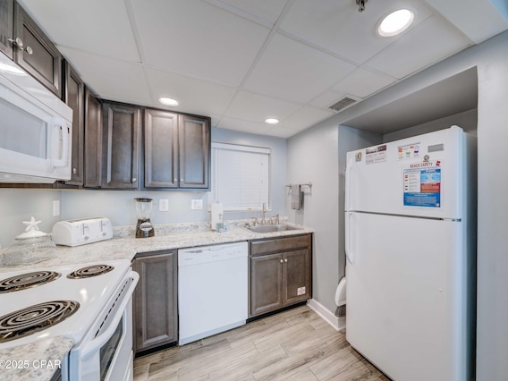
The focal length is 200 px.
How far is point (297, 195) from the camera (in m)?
2.809
